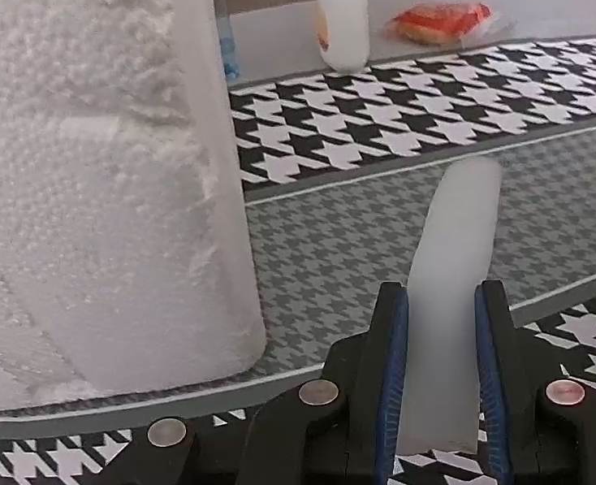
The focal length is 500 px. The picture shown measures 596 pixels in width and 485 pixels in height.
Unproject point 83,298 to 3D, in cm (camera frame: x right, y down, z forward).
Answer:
(-6.9, 1.9, 14.8)

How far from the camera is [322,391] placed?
0.285ft

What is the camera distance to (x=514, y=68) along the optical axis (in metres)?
0.334

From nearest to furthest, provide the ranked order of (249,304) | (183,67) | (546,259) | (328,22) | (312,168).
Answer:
1. (183,67)
2. (249,304)
3. (546,259)
4. (312,168)
5. (328,22)

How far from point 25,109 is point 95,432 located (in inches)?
5.34

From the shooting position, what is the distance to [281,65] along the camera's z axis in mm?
374

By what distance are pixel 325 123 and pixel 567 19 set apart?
0.939 feet

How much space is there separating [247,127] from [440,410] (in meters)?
0.242

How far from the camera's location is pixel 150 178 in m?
0.123

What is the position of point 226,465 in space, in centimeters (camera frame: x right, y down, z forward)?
(-1.4, 3.7, 7.9)

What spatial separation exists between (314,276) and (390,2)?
34.2cm

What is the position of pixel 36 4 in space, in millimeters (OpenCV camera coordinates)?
(-59, -45, 87)

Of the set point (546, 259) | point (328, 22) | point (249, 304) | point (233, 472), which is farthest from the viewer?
point (328, 22)

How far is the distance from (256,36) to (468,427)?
39.1cm

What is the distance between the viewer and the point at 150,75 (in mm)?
106

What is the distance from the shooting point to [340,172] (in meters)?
0.274

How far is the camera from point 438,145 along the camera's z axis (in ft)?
0.916

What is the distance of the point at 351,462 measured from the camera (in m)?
0.074

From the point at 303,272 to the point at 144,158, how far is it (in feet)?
0.398

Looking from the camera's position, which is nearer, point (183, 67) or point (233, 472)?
point (233, 472)

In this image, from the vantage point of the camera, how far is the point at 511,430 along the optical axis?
2.87 inches

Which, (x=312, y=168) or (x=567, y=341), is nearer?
(x=567, y=341)

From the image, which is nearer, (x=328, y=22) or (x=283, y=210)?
(x=283, y=210)
